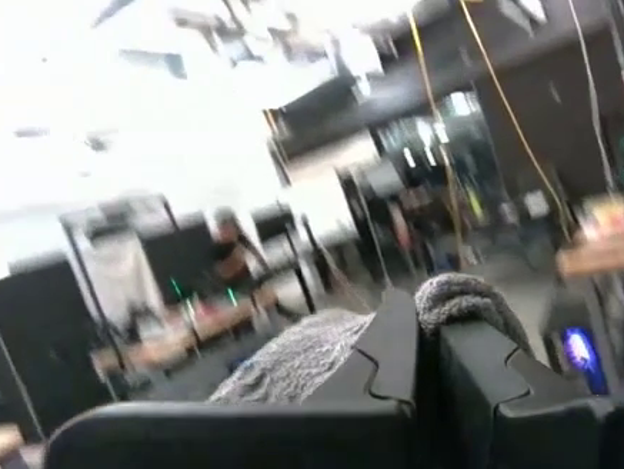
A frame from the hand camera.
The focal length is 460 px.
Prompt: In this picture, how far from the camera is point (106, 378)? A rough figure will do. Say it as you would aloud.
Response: eleven feet

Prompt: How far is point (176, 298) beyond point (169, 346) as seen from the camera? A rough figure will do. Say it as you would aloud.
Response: two feet

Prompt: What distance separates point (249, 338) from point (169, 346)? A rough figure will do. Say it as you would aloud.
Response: two feet

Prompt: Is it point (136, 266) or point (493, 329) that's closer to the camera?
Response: point (493, 329)

